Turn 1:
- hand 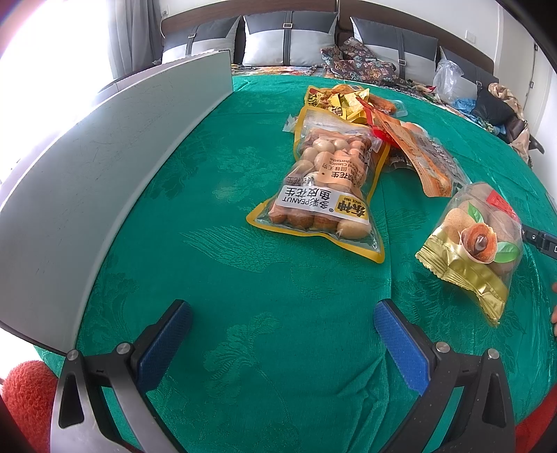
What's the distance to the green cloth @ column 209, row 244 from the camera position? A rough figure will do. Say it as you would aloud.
Fourteen centimetres.
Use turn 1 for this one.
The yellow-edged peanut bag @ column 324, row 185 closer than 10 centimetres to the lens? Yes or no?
No.
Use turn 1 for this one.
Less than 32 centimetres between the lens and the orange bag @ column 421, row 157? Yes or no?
Yes.
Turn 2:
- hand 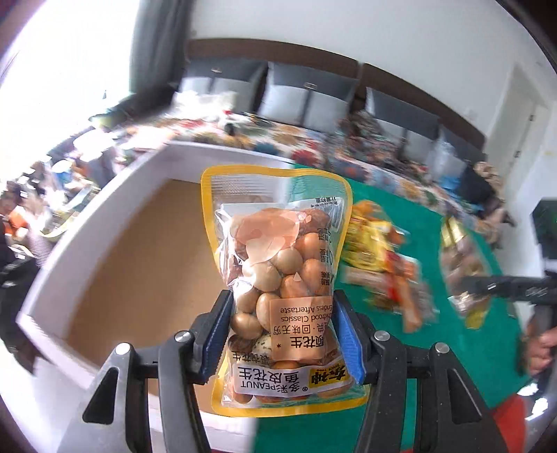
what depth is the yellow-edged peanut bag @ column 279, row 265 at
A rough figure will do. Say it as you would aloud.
Eleven centimetres.
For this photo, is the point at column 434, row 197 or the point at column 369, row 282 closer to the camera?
The point at column 369, row 282.
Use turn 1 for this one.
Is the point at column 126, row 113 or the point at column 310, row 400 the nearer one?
The point at column 310, row 400.
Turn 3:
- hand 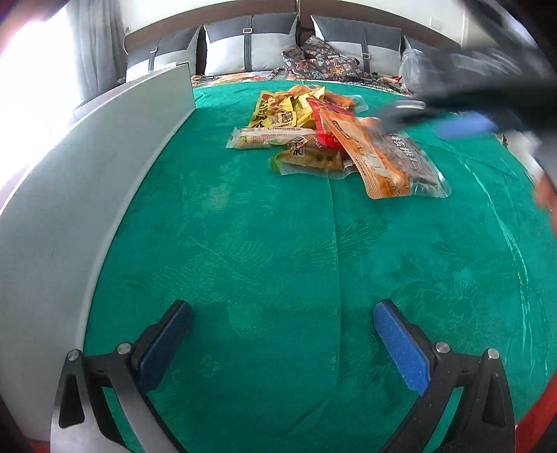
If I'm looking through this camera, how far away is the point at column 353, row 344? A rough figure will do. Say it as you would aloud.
Ten centimetres.
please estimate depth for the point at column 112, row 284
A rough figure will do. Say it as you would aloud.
Twelve centimetres.
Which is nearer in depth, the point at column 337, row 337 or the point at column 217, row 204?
The point at column 337, row 337.
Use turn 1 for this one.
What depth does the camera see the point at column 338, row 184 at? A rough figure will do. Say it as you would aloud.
Fourteen centimetres.
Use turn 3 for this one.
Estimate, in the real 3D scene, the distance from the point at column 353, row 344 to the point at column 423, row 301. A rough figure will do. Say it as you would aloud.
Six centimetres.
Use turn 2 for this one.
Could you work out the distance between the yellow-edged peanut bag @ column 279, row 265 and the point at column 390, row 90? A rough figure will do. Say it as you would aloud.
One hundred sixty-three centimetres.
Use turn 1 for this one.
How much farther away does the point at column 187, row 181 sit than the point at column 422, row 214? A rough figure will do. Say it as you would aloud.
Three centimetres.
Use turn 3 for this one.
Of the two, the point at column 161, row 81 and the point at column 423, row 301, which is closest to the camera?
The point at column 423, row 301.
